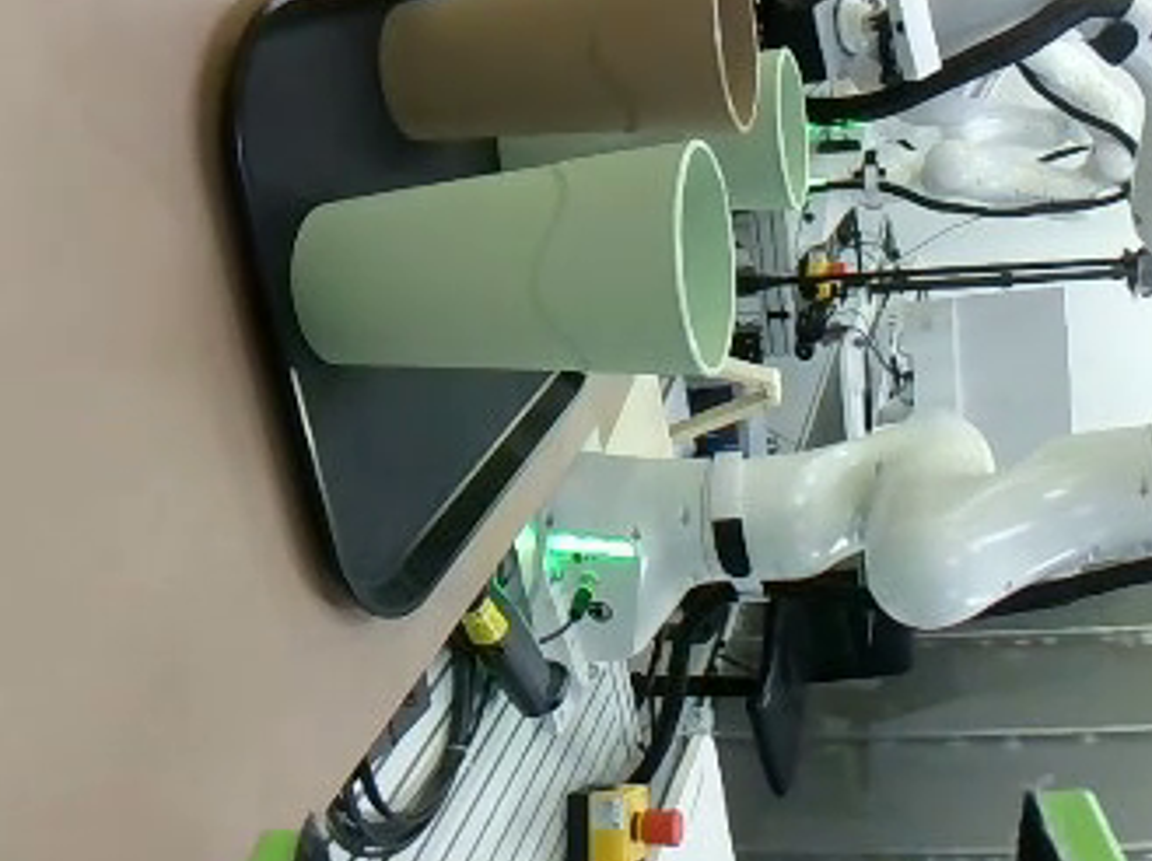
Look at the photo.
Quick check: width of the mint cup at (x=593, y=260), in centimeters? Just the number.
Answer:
6.9
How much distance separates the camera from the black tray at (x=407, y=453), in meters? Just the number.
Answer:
0.596
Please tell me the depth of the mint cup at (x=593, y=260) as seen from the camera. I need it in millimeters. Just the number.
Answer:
416
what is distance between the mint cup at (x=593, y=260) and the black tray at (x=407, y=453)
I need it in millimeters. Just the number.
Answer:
219
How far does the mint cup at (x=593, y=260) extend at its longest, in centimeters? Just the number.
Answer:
16.7
